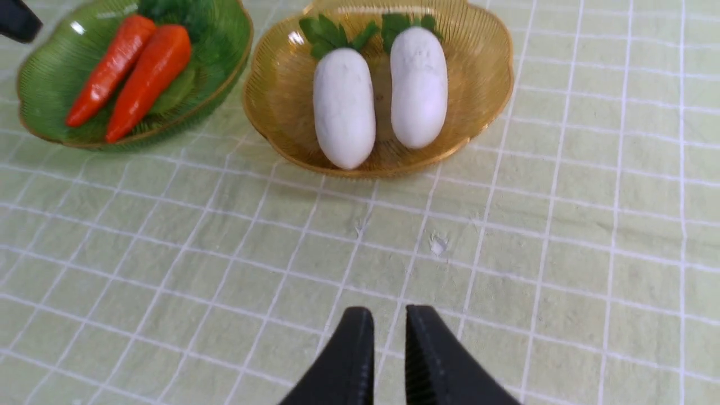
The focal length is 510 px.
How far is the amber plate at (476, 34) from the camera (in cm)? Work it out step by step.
True size ≈ 24.1 cm
Opposite edges: (244, 89), (512, 89)
Size in the image = 512 - 244 = 268 px
Distance from the camera = focal length * true size / size in the image = 510 * 24.1 / 268 = 45.9 cm
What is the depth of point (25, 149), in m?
0.523
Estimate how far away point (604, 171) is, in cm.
42.5
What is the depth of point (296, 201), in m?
0.445
